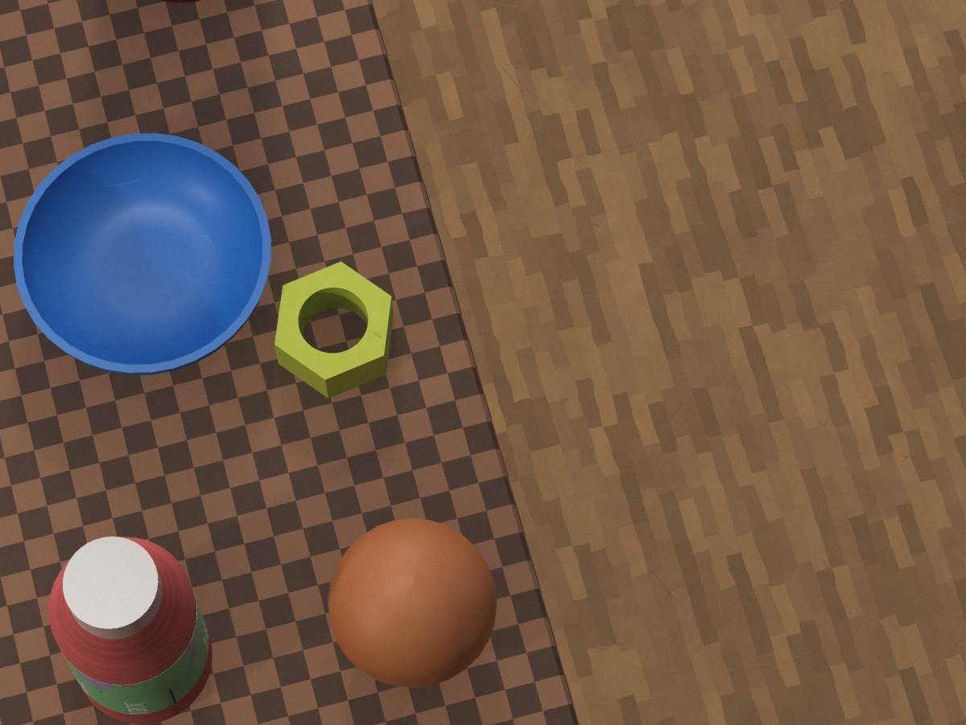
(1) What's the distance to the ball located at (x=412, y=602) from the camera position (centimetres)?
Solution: approx. 100.0 centimetres
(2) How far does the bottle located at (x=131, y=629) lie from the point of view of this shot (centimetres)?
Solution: approx. 96.4 centimetres
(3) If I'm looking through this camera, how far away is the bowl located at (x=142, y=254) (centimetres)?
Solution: approx. 109.8 centimetres
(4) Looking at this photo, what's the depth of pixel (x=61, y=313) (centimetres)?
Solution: approx. 108.4 centimetres
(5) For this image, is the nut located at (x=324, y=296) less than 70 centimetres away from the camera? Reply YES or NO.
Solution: NO
